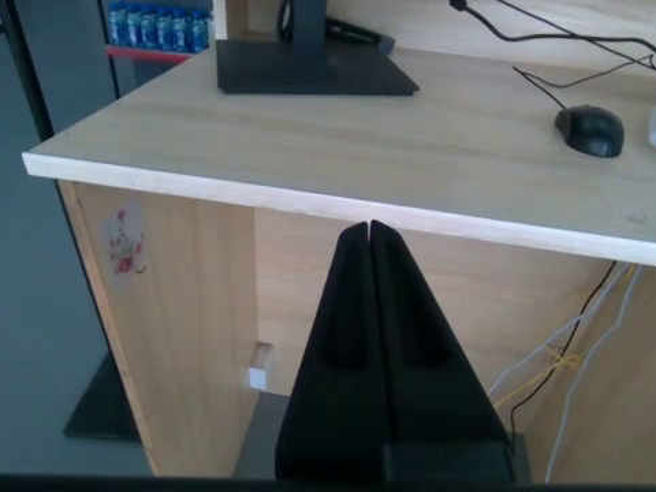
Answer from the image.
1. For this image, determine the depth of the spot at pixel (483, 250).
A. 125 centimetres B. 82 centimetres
B.
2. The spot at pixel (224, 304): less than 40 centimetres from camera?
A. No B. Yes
A.
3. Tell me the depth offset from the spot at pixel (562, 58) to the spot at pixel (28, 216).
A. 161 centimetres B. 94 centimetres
B.
